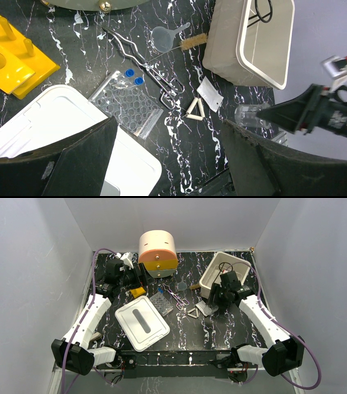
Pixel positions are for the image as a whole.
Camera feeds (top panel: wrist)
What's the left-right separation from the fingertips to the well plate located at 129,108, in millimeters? left 84 millimeters
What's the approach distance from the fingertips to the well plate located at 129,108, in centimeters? 14.2 centimeters
